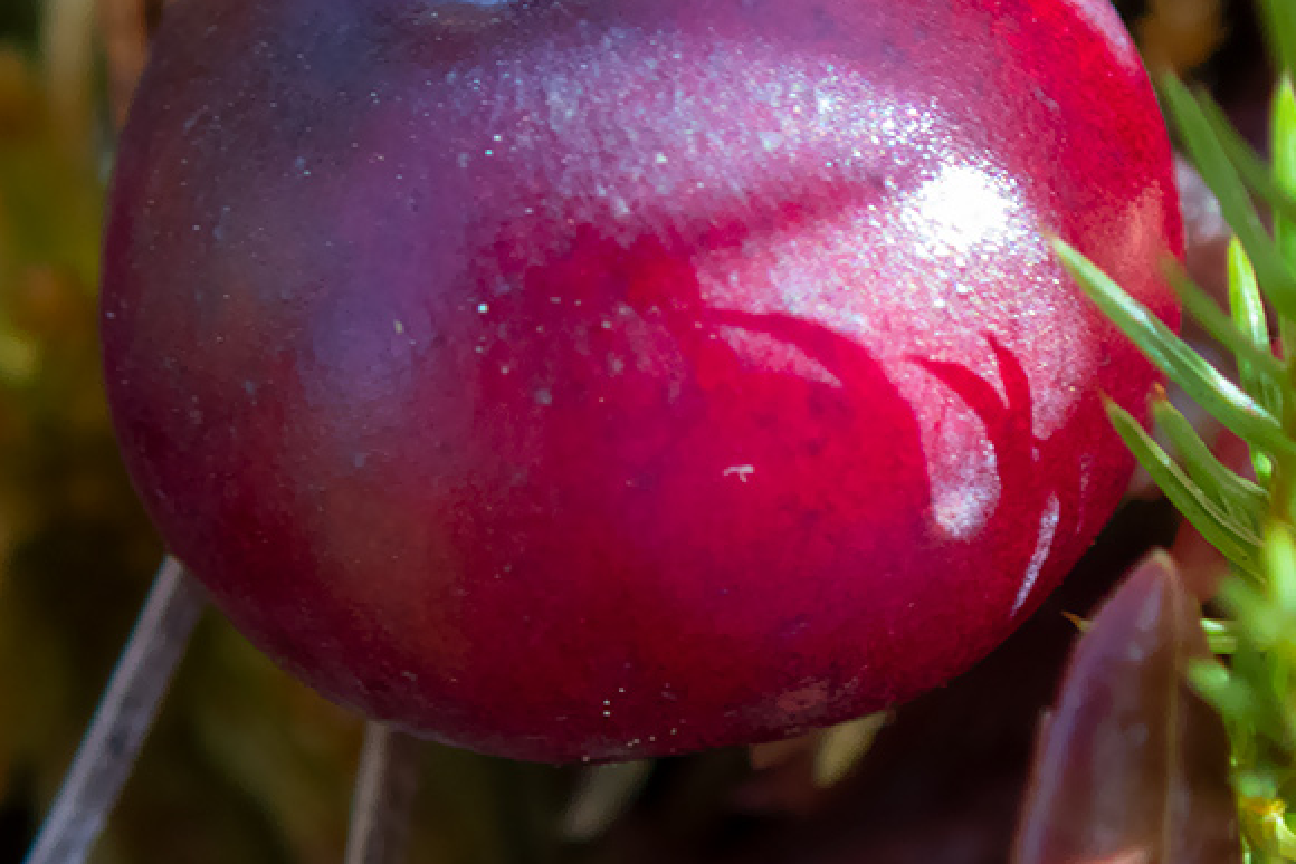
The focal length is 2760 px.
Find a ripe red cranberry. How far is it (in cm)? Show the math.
Location: (629, 266)
Edges: (112, 367), (1169, 166)
Span in pixels = sqrt((1169 - 112)^2 + (367 - 166)^2) = 1076 px
Physical span ≈ 1.3 cm
Distance = focal length * physical span / span in pixels = 2760 * 1.3 / 1076 = 3.3 cm
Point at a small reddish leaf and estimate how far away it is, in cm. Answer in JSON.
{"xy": [1129, 860], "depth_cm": 3.3}
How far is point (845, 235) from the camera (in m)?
0.03
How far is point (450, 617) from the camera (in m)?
0.03
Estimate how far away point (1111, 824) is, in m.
0.03
